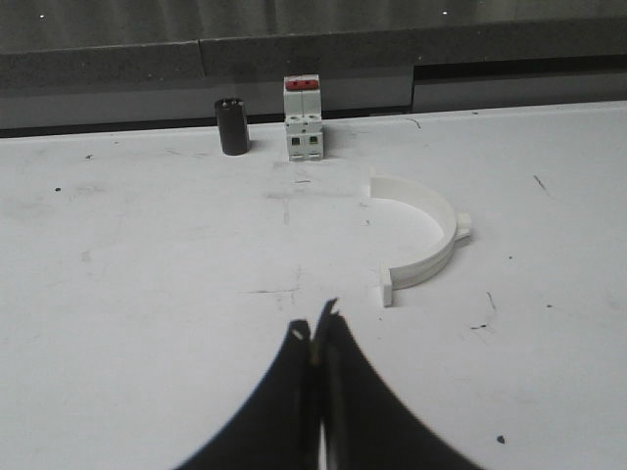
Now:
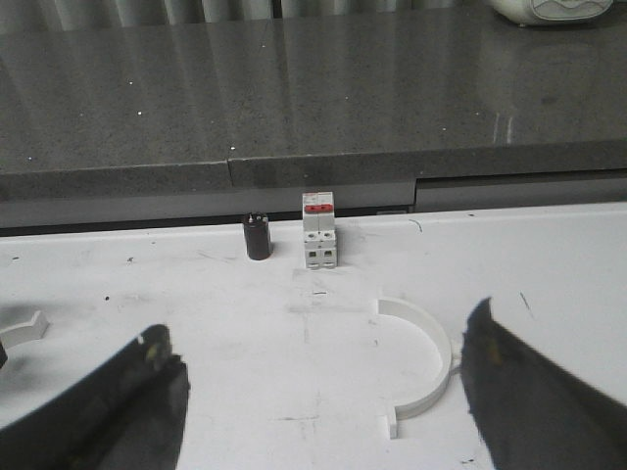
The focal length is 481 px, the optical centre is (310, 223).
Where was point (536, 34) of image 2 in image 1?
out of view
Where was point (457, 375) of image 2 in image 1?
[463, 248]
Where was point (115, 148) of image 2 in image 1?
[73, 36]
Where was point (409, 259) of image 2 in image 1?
[406, 151]
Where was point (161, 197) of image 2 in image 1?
[125, 91]
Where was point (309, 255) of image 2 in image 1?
[291, 142]
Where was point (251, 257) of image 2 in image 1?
[226, 151]
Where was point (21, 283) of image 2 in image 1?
out of view
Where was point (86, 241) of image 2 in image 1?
[41, 143]
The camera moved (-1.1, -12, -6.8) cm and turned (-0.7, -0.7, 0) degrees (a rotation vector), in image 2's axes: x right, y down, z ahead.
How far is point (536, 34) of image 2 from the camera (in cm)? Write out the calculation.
In image 1: out of view, so can't triangulate
Estimated depth ≈ 85.6 cm
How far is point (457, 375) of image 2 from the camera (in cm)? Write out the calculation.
In image 1: (463, 248)
Lens distortion: small
With the camera's turn undone = (463, 248) rotated by (0.7, 0.7, 0) degrees = (469, 242)
Disparity in y = 242 - 375 = -133 px
Pixels from centre = 242 - 223 = 19 px
Depth = (focal length · move down - pixels from centre · move ahead) / disparity = (481 · (-12) - 19 · (-6.8)) / (-133) = (-5772 - (-129.2)) / (-133) = -5642.8 / (-133) = 42.4 cm
